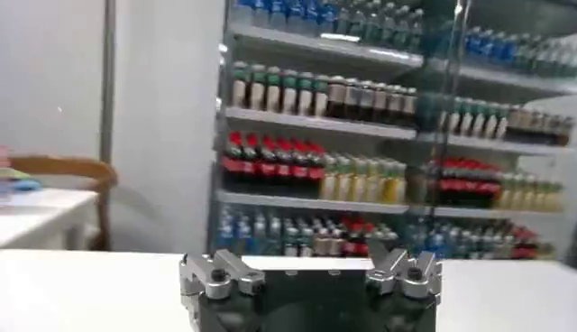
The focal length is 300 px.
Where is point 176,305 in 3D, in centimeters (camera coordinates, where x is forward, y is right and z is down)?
(39.9, -15.3, 18.3)

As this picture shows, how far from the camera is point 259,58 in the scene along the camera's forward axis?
152.6cm

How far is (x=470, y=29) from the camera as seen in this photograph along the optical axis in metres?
1.476

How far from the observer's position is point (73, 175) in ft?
4.745

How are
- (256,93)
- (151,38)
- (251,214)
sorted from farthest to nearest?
(151,38) > (251,214) > (256,93)

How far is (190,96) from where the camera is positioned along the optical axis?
67.39 inches

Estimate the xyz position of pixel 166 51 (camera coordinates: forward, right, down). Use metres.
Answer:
(1.660, -0.691, -0.660)

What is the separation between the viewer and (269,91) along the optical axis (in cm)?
126.7

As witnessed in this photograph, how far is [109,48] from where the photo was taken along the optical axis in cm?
160.5

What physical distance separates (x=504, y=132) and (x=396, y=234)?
797mm

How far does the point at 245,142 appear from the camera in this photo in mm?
1320

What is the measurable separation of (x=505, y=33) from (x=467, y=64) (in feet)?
1.025

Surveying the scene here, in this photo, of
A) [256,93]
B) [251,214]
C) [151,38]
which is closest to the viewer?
[256,93]

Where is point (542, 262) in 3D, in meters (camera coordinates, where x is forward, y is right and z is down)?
(0.704, 0.602, 0.222)

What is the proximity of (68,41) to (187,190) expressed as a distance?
1.014 meters

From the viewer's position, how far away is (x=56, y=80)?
1597 mm

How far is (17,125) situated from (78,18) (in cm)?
66.6

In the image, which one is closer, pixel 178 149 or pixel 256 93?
pixel 256 93

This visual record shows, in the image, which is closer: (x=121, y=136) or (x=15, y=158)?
(x=15, y=158)

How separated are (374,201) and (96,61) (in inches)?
64.96

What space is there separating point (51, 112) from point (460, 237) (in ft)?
7.527

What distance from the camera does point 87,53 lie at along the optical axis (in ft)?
5.262

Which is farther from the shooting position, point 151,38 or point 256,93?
point 151,38
